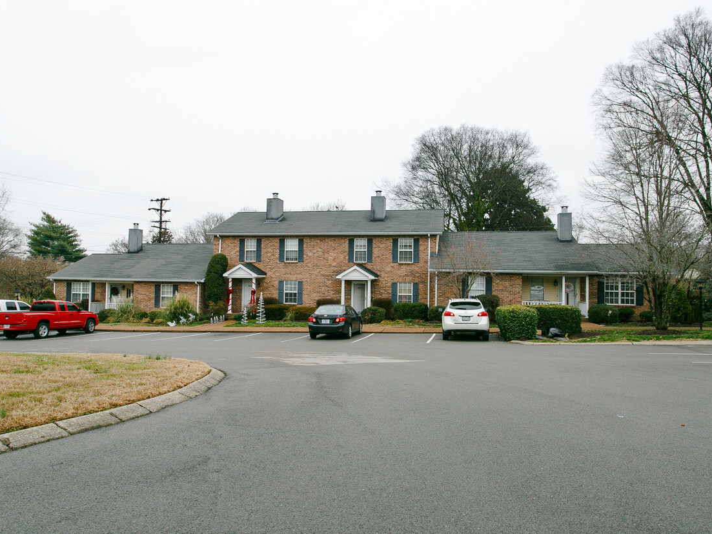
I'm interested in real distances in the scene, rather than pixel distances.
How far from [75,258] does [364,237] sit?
42796 mm

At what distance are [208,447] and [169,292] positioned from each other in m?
29.2

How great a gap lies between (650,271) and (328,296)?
17.3 metres

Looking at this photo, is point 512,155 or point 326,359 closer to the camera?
point 326,359

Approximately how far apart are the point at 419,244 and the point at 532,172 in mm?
21701

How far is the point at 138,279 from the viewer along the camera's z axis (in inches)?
1275

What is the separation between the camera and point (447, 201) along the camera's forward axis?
47.7 meters

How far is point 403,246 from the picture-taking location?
30943mm

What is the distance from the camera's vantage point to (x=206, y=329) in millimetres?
26079

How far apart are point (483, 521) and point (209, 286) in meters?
29.1

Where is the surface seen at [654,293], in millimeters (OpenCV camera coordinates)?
(12466, 1103, 21150)

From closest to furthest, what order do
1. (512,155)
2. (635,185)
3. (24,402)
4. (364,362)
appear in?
(24,402) < (364,362) < (635,185) < (512,155)

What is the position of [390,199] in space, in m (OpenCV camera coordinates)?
(3.41, -6.70, 50.57)

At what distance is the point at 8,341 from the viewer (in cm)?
2125

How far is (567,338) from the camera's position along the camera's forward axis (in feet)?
64.4

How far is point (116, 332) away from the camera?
86.8 ft

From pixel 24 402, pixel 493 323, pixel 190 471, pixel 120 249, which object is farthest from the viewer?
pixel 120 249

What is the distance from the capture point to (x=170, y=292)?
106 ft

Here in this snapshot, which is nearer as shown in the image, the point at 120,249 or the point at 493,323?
the point at 493,323

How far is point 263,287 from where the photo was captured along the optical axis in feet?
105

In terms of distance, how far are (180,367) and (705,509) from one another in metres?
8.54

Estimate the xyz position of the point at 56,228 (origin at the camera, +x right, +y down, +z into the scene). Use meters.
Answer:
(-33.97, -4.32, 57.37)
